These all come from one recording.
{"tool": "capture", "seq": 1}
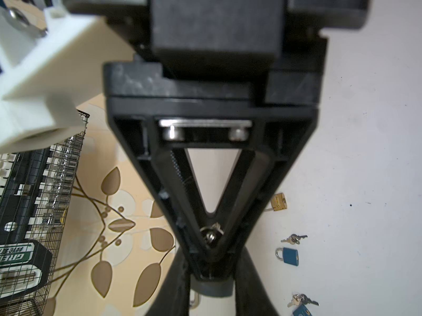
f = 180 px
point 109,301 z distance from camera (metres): 0.486
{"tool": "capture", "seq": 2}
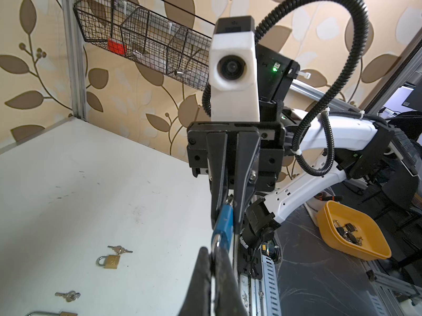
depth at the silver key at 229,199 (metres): 0.128
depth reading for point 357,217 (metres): 0.713
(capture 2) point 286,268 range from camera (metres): 0.520
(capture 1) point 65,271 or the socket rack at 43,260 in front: socket rack at 43,260
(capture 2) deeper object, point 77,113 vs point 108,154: point 77,113
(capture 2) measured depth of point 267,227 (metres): 0.455
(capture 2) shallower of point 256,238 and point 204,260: point 204,260
